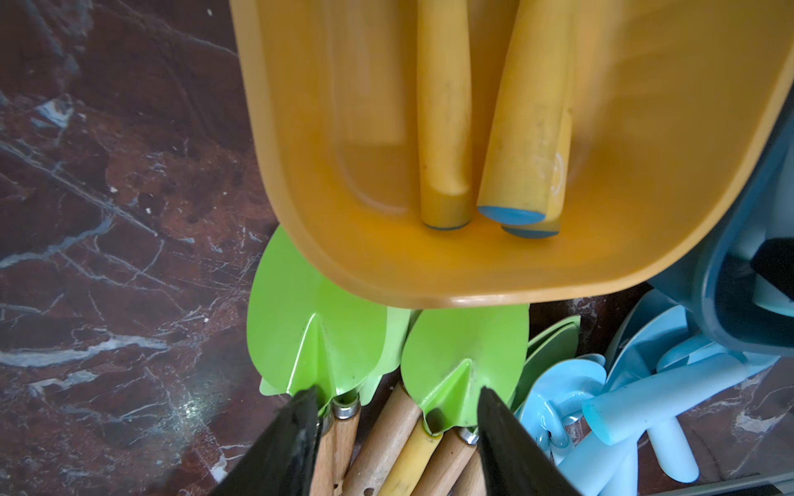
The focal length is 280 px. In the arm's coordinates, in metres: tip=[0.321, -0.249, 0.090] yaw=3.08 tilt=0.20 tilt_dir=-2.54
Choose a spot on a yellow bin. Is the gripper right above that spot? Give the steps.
Yellow bin: pixel (685, 67)
Going straight down, the gripper lands at: (379, 312)
Gap right in the image ≈ 0.124 m
Gap up in the image ≈ 0.105 m
Image right, in the arm's axes = (cos(yaw), sin(yaw)) = (cos(3.08), sin(3.08)) = (-0.998, 0.062)
Image up, in the arm's axes = (-sin(yaw), cos(yaw)) = (-0.062, -0.998)
Move = gap right × image right + gap up × image up = 0.124 × (-0.998, 0.062) + 0.105 × (-0.062, -0.998) = (-0.130, -0.097) m
Goal = tip + move = (0.321, -0.249) + (-0.130, -0.097) = (0.191, -0.346) m
Distance to move = √((-0.130)² + (-0.097)²) = 0.162 m
Lined up (within 0.02 m)? 0.162 ≥ 0.02, so no
